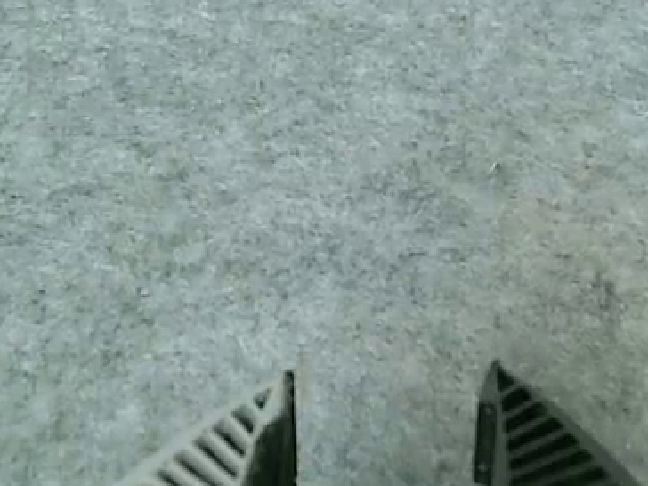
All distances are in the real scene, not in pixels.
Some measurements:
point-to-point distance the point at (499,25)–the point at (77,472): 16.7 cm.
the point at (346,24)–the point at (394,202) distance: 6.0 cm.
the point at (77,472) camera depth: 16.7 cm.
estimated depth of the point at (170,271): 18.9 cm.
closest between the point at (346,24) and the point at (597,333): The point at (597,333).
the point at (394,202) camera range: 20.5 cm.
